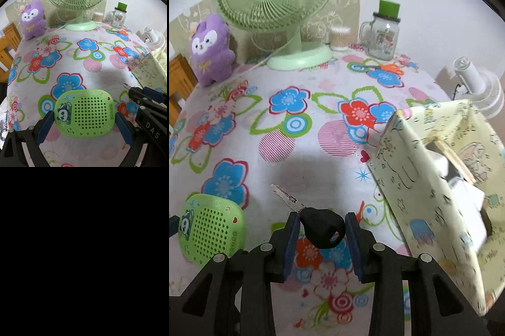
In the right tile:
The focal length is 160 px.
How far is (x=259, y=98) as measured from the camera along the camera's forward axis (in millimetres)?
263

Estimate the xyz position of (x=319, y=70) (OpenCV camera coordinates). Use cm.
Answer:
(-3.5, -21.9, 31.0)

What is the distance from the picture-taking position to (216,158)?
0.653ft

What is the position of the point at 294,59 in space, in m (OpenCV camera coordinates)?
(-0.093, -0.261, 0.306)

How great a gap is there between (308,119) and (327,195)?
0.411 ft

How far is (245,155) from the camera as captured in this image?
0.20 meters

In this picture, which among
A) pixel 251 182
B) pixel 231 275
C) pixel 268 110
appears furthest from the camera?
pixel 268 110

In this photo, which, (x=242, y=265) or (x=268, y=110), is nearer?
(x=242, y=265)

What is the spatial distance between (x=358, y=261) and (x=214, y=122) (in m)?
0.33

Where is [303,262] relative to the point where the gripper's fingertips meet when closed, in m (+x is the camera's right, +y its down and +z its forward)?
(-0.024, 0.059, 0.021)

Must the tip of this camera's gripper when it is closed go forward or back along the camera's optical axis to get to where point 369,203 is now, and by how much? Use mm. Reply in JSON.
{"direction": "forward", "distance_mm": 56}

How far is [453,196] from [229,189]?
242 millimetres

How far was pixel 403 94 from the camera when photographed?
287mm

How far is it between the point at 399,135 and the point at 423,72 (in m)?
0.41

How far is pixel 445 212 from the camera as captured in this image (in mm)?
89

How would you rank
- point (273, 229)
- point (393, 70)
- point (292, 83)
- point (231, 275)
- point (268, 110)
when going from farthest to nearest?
point (393, 70)
point (292, 83)
point (268, 110)
point (273, 229)
point (231, 275)

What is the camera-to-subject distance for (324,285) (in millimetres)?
137

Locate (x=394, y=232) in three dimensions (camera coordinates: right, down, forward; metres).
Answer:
(0.069, 0.075, 0.168)

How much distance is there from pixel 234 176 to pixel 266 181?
5.3cm

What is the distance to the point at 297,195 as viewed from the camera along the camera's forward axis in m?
0.18

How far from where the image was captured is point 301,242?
0.16 metres

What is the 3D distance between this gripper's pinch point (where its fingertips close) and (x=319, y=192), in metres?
0.06

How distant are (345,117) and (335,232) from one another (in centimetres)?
17.7

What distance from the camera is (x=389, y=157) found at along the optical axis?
0.15m

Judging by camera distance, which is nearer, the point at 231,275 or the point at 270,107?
the point at 231,275

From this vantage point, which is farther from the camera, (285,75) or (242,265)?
(285,75)

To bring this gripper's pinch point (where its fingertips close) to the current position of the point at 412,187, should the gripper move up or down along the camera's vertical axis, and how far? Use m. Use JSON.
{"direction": "up", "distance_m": 0.028}
